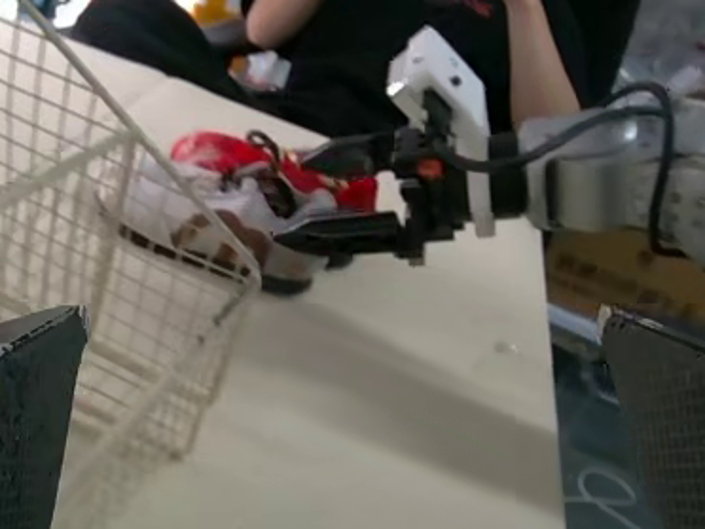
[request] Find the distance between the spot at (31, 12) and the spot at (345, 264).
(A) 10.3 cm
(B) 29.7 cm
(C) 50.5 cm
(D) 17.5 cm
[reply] (B) 29.7 cm
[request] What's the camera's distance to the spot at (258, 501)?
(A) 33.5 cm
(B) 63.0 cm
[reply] (A) 33.5 cm
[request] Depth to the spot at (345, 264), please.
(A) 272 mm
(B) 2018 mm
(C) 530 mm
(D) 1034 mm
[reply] (C) 530 mm
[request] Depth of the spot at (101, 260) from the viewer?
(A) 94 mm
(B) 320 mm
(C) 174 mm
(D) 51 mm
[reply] (B) 320 mm
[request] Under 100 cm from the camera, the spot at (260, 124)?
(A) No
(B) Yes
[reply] (B) Yes
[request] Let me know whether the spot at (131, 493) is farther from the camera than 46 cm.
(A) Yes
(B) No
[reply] (B) No
